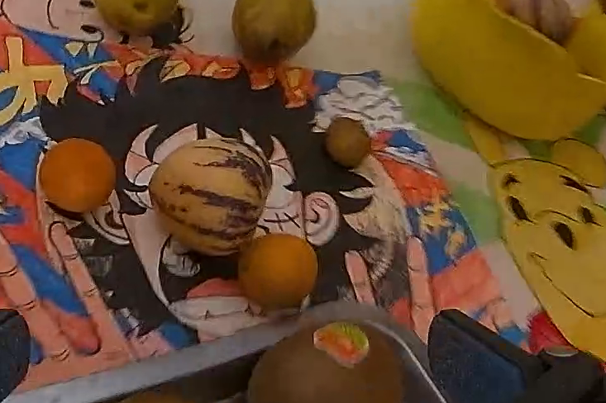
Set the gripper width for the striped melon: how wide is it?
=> 2.0 inches
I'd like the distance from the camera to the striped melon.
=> 9.8 inches
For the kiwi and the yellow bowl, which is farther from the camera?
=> the yellow bowl
